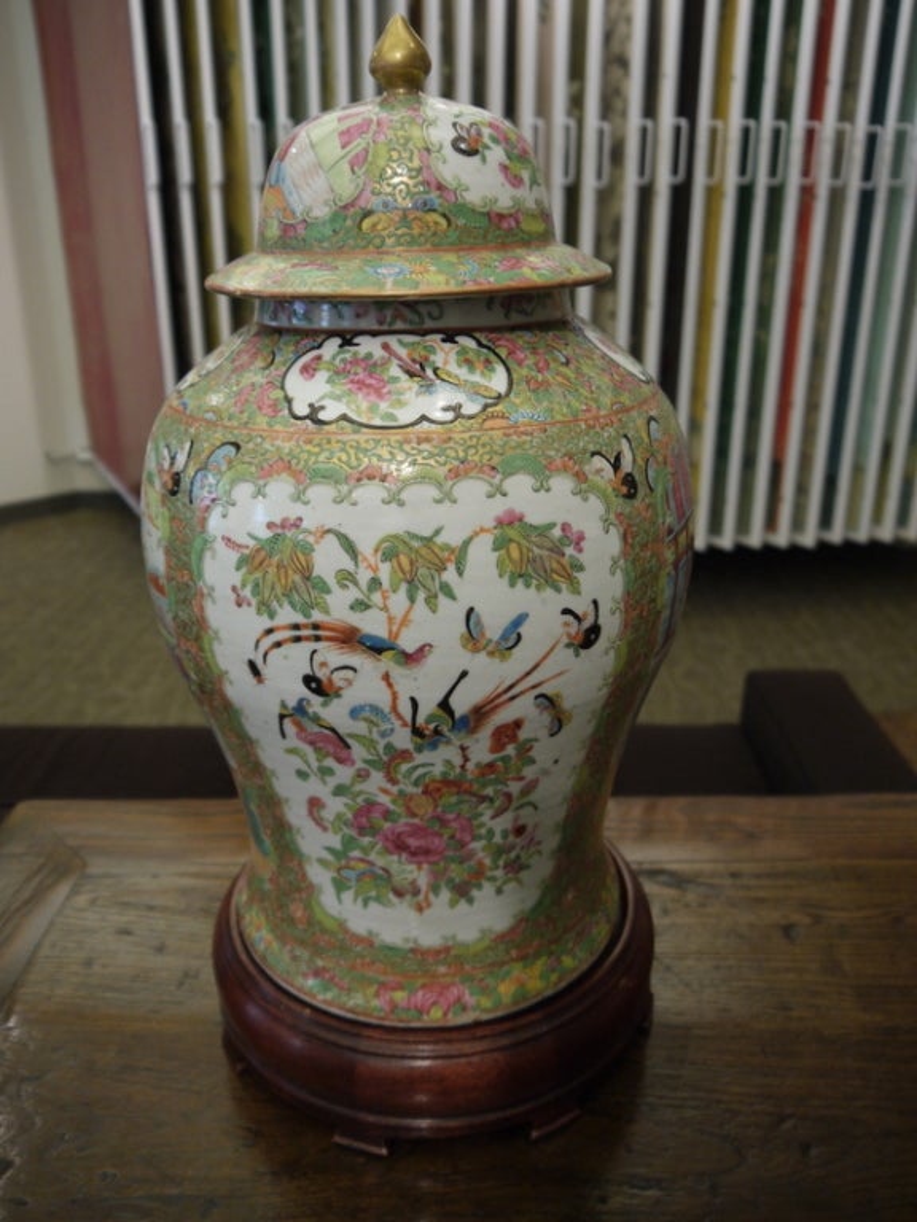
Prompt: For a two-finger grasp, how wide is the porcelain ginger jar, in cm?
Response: 24.1 cm

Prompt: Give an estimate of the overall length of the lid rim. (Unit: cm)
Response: 18.1 cm

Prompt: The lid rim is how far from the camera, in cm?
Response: 74.0 cm

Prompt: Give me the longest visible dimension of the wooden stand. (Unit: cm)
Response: 20.8 cm

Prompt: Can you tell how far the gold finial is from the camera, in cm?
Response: 77.7 cm

